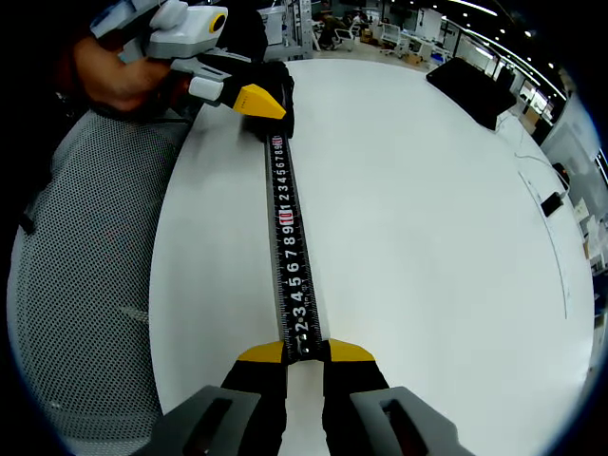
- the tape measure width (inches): 0.8
